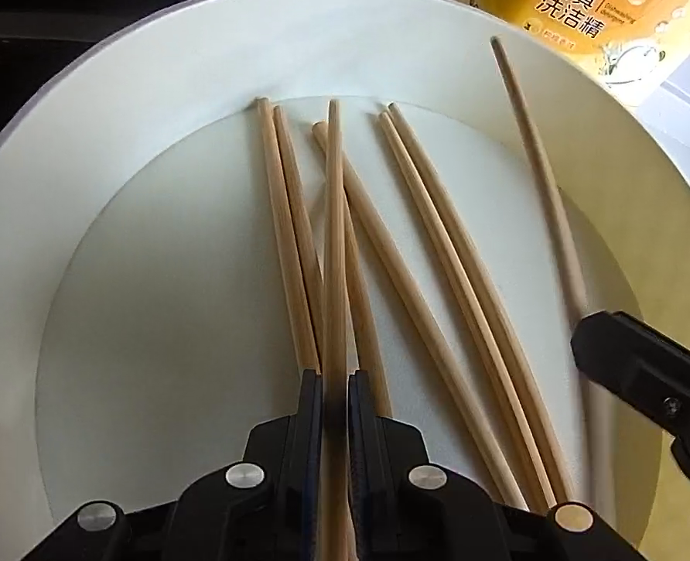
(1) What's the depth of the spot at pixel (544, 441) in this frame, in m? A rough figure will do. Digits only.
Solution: 0.16
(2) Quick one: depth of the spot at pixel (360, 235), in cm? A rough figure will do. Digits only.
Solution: 17
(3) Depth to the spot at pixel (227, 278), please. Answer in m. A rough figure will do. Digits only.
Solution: 0.16
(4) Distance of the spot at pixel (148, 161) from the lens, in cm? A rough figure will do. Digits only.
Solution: 16
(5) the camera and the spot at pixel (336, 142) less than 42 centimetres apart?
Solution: yes
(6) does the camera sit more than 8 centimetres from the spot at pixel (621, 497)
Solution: yes
